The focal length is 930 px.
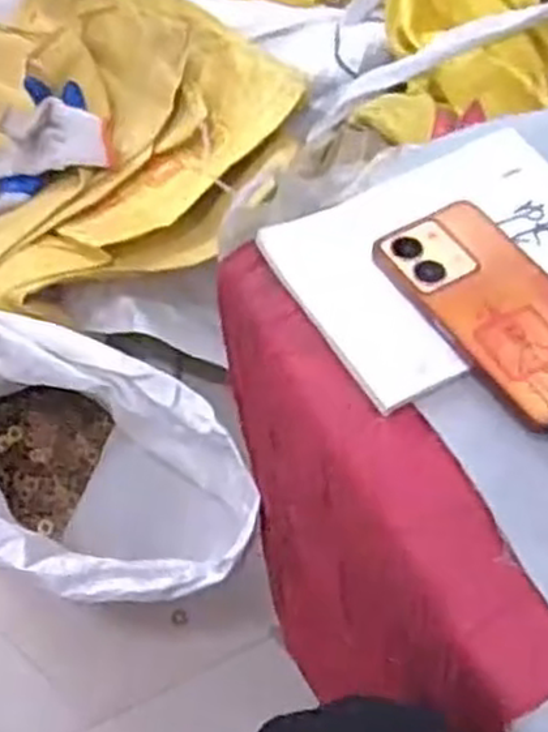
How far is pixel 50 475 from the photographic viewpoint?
99.7cm

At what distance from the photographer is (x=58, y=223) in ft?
3.426

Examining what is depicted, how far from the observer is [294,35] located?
3.880 ft

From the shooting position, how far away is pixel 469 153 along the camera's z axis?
0.642m

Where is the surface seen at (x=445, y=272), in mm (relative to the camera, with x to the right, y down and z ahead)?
(103, -55, 571)

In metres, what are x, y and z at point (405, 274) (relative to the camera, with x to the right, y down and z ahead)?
(0.079, -0.053, 0.571)

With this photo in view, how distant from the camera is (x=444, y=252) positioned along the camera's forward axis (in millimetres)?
578

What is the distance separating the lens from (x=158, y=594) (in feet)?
2.339

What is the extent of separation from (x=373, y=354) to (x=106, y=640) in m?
0.496

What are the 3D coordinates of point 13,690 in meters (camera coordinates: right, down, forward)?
(-0.253, 0.316, 0.871)

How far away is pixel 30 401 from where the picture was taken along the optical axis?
41.17 inches

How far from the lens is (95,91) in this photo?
1165mm

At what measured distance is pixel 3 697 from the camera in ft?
2.845

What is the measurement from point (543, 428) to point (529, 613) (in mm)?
108

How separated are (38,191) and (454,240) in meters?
0.627

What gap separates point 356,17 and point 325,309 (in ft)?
2.215
